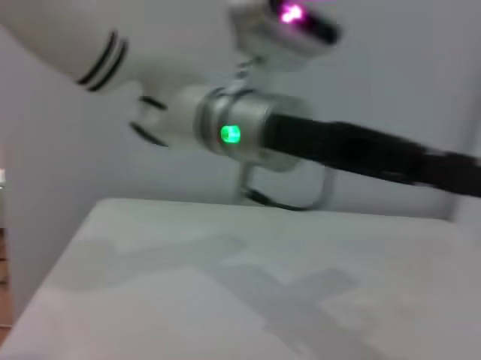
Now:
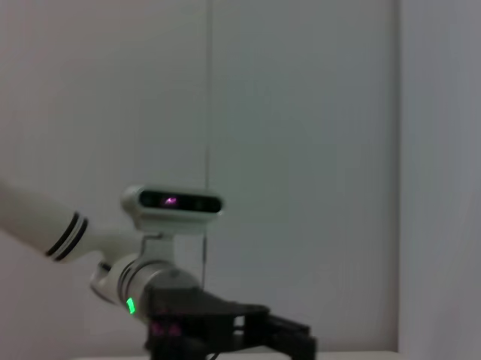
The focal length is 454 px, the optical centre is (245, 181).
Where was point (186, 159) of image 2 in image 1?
out of view
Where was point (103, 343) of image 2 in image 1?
[139, 182]
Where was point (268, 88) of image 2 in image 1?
out of view
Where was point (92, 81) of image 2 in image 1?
out of view
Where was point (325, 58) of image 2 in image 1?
out of view
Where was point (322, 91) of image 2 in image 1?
out of view
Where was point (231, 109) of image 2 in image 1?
out of view
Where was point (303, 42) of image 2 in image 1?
out of view
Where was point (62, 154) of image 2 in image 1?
out of view
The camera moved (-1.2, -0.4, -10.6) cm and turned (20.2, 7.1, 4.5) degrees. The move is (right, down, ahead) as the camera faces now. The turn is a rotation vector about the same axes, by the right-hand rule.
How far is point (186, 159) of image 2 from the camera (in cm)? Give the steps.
Match in image 1: out of view, so can't triangulate
Depth by eye ≈ 79.0 cm
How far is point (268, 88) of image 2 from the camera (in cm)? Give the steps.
Match in image 1: out of view, so can't triangulate
Depth by eye ≈ 80.9 cm
